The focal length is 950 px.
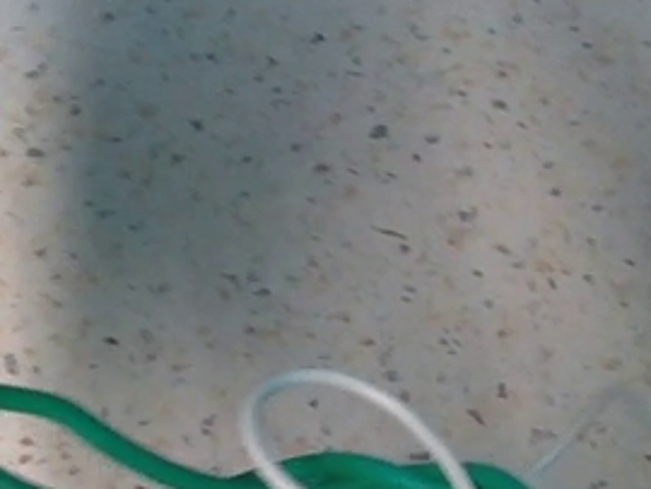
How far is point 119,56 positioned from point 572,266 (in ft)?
0.361

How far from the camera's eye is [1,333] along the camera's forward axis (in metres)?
0.186

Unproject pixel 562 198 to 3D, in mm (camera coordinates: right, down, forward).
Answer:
(52, -10, 209)

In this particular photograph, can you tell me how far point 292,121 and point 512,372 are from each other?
7.3 cm

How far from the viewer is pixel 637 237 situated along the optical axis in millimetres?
206

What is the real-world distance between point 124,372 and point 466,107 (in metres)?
0.096

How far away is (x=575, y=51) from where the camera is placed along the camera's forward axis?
0.741ft

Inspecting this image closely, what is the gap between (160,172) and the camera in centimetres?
20.4

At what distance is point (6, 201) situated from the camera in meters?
0.198

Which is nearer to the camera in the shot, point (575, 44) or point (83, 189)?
point (83, 189)

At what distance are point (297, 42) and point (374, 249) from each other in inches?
2.13

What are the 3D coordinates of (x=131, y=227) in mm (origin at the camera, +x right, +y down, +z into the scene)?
(-41, -3, 198)

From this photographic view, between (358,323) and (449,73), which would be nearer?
(358,323)

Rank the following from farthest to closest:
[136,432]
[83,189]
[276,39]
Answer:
[276,39] > [83,189] > [136,432]

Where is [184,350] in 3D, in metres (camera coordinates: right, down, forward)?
(-0.028, 0.021, 0.187)

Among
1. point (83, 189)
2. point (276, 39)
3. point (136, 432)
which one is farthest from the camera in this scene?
point (276, 39)

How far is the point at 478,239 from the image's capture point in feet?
0.665

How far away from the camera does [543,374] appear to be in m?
0.191

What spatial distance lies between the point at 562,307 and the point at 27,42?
131 mm

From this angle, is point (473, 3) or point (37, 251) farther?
point (473, 3)

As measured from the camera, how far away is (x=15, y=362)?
0.601ft

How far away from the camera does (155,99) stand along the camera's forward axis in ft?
0.693

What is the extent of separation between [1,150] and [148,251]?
4.0cm
